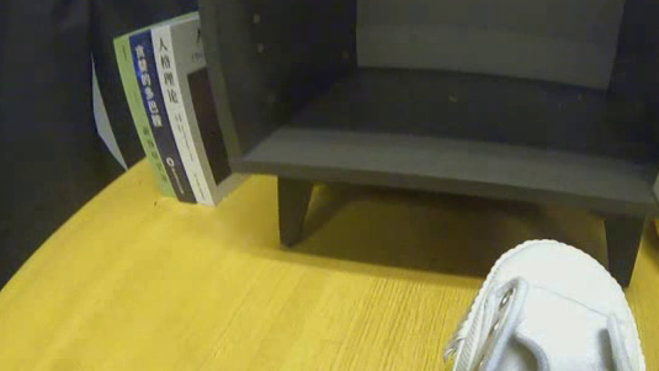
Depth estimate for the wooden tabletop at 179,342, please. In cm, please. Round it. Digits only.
34
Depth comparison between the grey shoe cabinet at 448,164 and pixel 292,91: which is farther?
pixel 292,91
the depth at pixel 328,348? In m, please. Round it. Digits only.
0.31
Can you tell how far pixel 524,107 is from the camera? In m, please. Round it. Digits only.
0.39
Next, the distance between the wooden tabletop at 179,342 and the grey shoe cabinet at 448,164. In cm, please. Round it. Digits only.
30
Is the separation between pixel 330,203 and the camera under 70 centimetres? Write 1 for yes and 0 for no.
1
